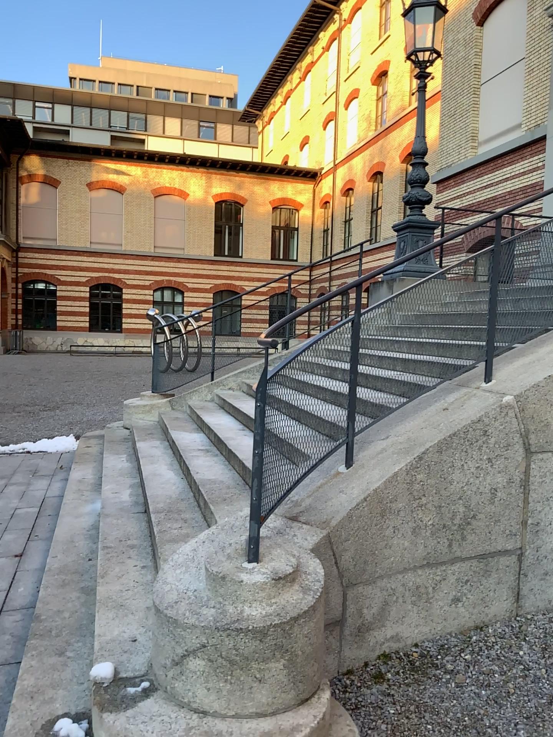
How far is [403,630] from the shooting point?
3160 millimetres

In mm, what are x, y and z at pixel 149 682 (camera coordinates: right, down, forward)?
(-480, 1231, 2334)

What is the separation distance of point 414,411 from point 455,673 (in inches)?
53.8

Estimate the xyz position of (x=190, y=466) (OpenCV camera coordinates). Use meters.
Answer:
(-0.65, 0.81, 4.66)

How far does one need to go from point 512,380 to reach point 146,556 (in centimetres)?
235

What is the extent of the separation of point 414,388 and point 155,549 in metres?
1.77

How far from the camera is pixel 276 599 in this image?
2242 mm

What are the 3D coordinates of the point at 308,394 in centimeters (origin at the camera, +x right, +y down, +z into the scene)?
(16, 17, 306)

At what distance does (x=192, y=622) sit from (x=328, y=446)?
1.20 metres

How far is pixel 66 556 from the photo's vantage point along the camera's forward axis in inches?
157

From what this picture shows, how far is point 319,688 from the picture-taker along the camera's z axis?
2.33 meters

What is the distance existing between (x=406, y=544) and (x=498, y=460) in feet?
2.38

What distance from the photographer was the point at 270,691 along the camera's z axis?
7.13ft

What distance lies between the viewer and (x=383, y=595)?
3.07m

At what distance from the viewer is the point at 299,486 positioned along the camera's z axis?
3.12 metres

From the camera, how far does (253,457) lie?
241 centimetres

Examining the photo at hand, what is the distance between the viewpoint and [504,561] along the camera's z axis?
135 inches

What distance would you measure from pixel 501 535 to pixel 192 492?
1.96 metres
